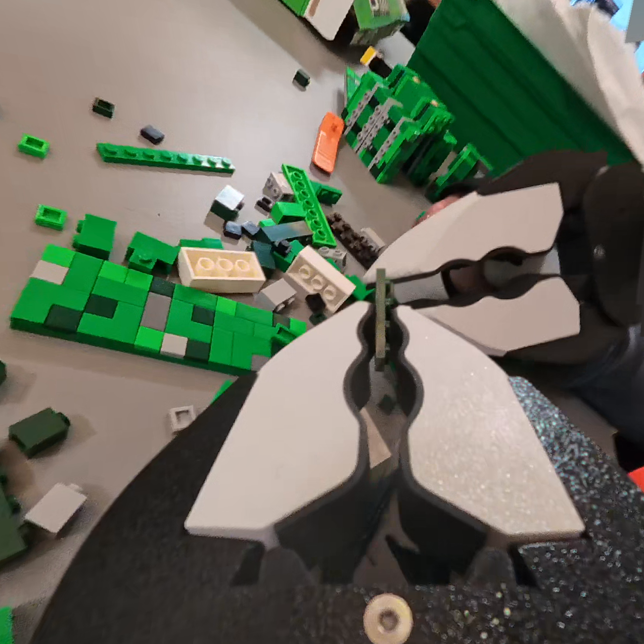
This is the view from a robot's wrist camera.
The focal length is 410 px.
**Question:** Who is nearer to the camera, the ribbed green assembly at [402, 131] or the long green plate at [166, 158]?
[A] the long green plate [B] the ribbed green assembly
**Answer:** A

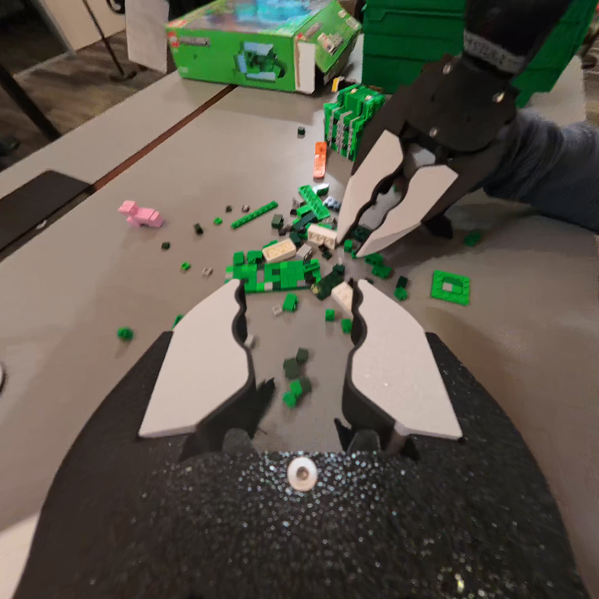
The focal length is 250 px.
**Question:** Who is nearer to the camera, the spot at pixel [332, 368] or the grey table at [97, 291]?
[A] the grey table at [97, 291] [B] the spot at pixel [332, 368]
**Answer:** B

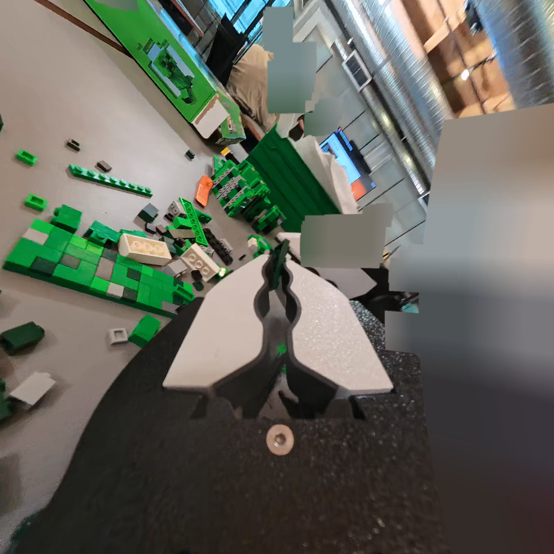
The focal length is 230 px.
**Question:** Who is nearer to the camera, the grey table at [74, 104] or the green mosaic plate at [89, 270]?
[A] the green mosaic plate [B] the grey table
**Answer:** A

